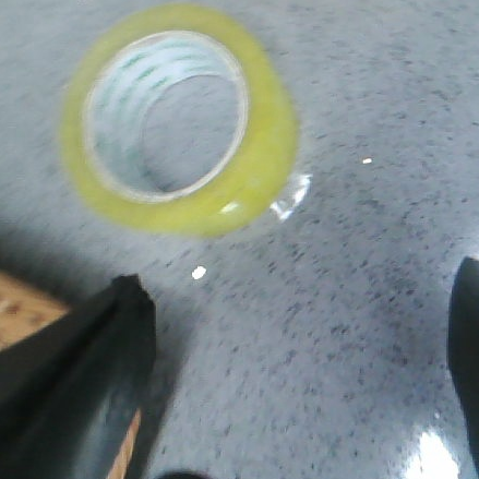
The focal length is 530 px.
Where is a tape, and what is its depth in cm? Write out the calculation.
Position in the image: (164, 45)
Edge pixels: (64, 108), (297, 128)
Size in the image = √((297 − 64)² + (128 − 108)²) = 234 px
True size ≈ 11.5 cm
Depth = focal length × true size ÷ size in the image = 530 × 11.5 ÷ 234 = 26.0 cm
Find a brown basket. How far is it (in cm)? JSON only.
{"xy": [6, 311], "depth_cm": 23.5}
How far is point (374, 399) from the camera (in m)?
0.261
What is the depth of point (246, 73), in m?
0.250
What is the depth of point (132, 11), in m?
0.323
